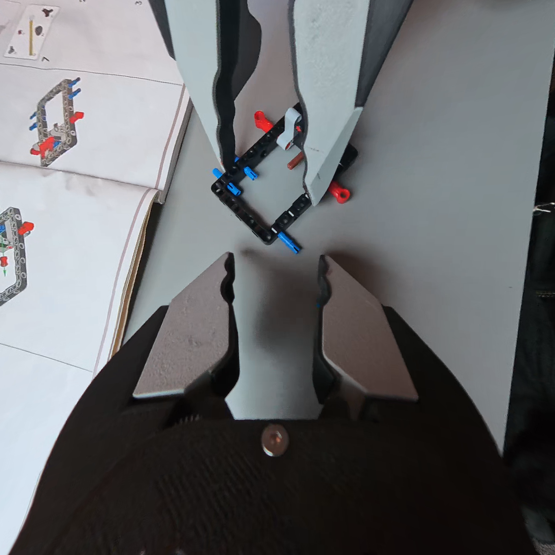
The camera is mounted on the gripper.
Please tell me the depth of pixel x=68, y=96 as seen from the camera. roughly 7.1 inches
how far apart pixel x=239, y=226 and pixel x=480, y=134 roughly 7.1 inches
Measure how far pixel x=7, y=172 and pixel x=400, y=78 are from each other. roughly 11.6 inches
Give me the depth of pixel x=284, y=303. roughly 6.1 inches
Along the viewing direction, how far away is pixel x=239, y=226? roughly 6.4 inches
